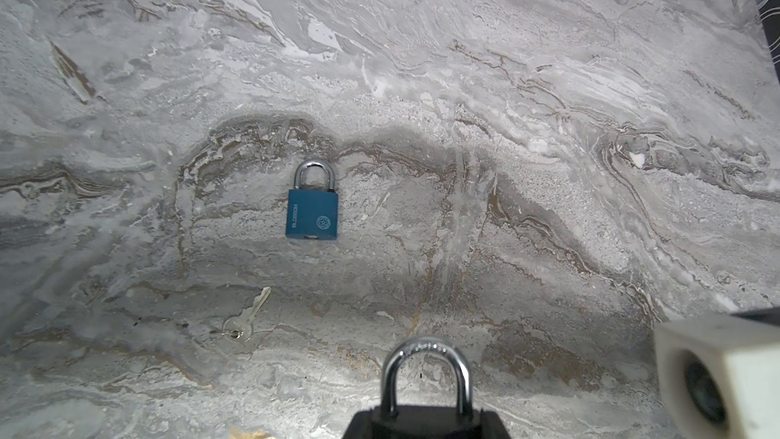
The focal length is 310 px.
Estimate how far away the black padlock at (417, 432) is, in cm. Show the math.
Physical span ≈ 2.8 cm
Edges: (372, 433), (479, 431)
Apparent span = √((479 - 372)² + (433 - 431)²) = 107 px
Depth = focal length × physical span / apparent span = 310 × 2.8 / 107 = 8.1 cm
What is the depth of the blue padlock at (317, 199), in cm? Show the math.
Physical span ≈ 3.7 cm
Edges: (288, 198), (337, 200)
Apparent span = √((337 - 288)² + (200 - 198)²) = 49 px
Depth = focal length × physical span / apparent span = 310 × 3.7 / 49 = 23.4 cm
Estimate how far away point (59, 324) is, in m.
0.20
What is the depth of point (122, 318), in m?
0.21
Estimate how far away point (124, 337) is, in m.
0.21
